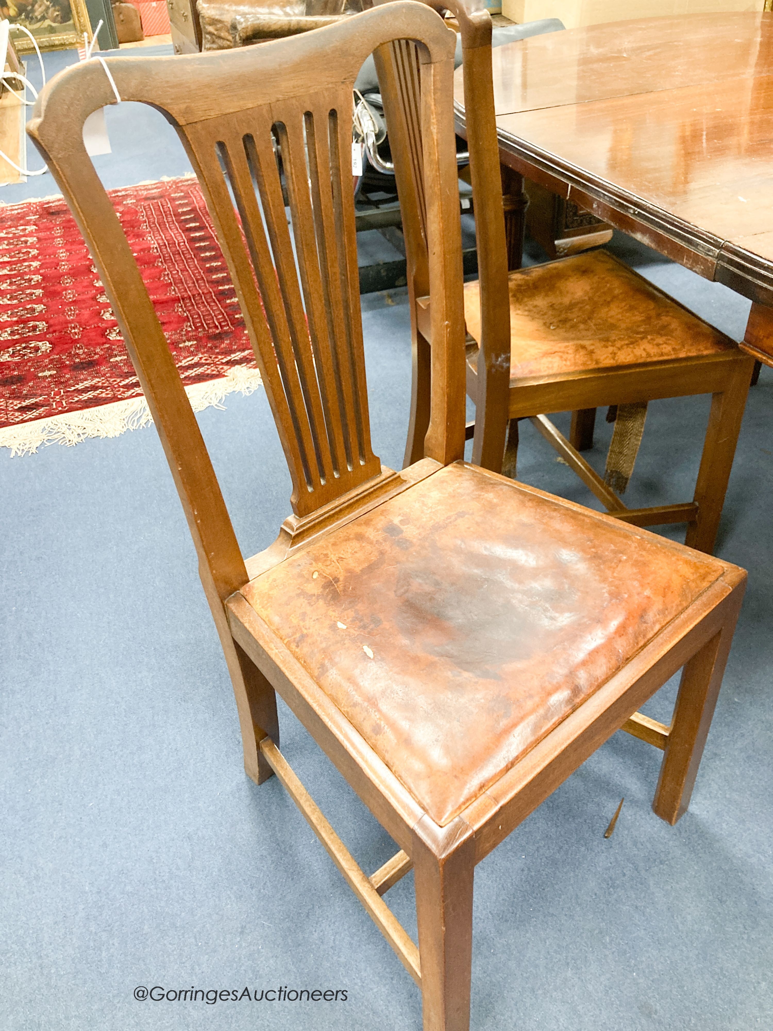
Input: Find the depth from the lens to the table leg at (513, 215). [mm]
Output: 1922
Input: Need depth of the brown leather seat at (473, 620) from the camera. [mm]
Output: 1120
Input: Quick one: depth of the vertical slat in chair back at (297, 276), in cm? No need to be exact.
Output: 115
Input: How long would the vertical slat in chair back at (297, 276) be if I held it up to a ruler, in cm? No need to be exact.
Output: 42
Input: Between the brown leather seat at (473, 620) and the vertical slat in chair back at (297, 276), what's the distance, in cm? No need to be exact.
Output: 41
